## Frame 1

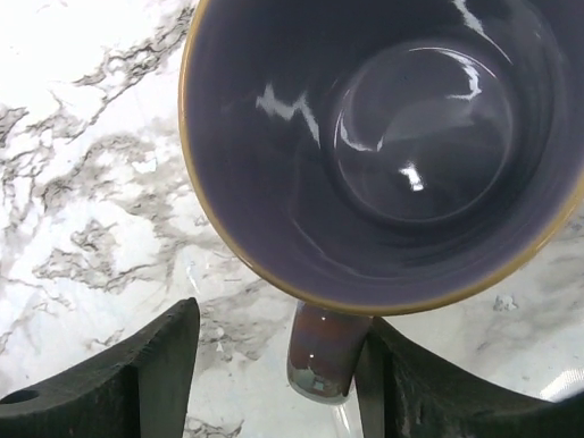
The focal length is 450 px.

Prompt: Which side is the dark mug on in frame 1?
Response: right

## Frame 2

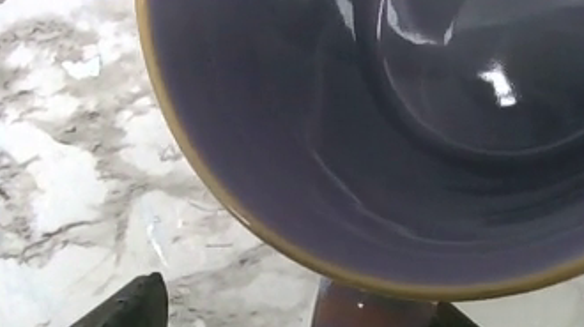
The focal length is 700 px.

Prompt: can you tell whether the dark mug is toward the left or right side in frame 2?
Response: right

